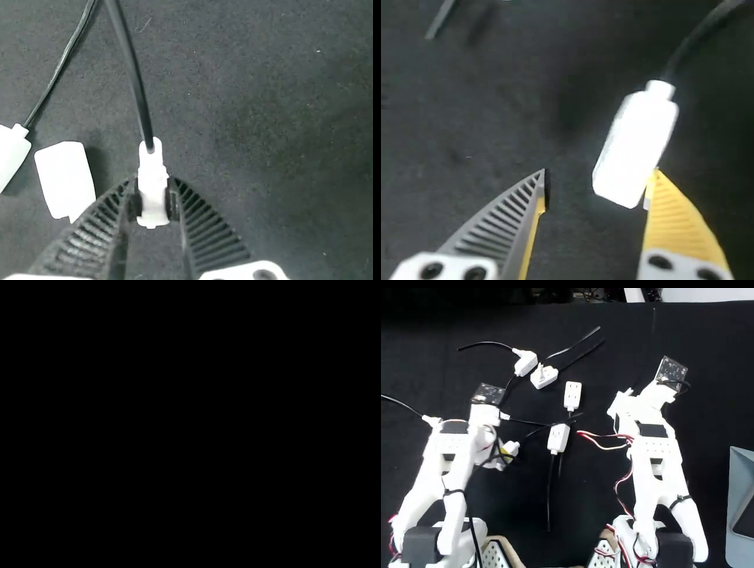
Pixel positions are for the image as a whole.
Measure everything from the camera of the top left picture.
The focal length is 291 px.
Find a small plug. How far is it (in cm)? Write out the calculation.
Location: (151, 179)
Opposite edges: (137, 182), (167, 182)
Span in the image = 167 − 137 = 30 px
True span ≈ 1.3 cm
Depth = focal length × true span ÷ span in the image = 291 × 1.3 ÷ 30 = 12.6 cm
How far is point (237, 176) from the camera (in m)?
0.18
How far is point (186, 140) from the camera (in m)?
0.20
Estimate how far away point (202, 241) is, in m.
0.09
